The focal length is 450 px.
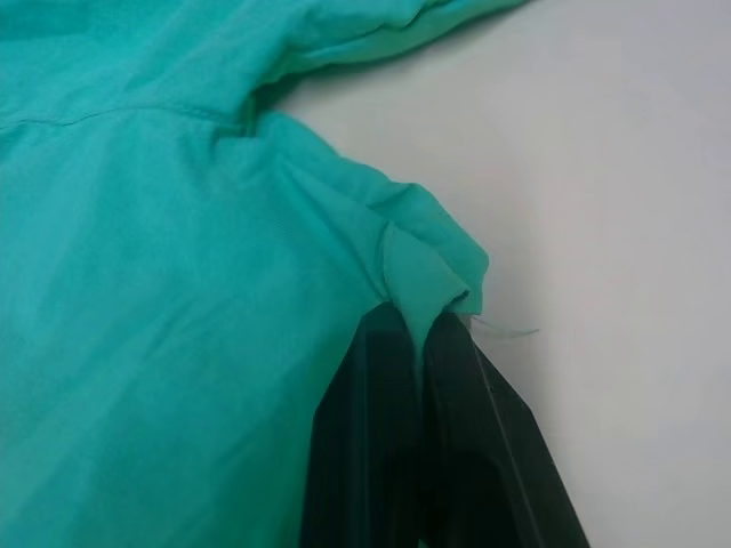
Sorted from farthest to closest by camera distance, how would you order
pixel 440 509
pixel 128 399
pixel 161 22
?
1. pixel 161 22
2. pixel 128 399
3. pixel 440 509

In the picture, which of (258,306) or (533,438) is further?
(258,306)

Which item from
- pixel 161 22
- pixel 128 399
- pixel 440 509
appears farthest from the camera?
pixel 161 22

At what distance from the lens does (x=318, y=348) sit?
90 mm

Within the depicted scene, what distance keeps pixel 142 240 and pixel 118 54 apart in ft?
0.23

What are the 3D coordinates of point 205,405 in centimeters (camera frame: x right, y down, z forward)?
(-3.0, 2.4, 8.3)

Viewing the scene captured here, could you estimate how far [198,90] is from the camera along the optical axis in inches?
4.58

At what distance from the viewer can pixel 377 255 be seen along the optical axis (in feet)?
0.32

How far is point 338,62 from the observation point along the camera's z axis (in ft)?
0.41

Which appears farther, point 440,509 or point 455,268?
point 455,268

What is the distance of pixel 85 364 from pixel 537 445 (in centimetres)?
8.6

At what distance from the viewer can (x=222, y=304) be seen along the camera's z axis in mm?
94

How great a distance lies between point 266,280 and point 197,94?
57 millimetres

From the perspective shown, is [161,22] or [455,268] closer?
[455,268]

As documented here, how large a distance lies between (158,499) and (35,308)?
2.05 inches

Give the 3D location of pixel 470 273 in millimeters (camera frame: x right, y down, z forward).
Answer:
(22, -1, 95)

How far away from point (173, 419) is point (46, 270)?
50 millimetres

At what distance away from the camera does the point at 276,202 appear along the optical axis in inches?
4.23

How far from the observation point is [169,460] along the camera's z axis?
0.08 meters

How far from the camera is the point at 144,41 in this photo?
13.3cm

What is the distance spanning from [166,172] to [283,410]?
65 mm

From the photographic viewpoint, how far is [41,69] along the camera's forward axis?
137 mm

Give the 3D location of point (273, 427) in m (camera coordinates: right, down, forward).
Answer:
(-0.017, 0.028, 0.082)
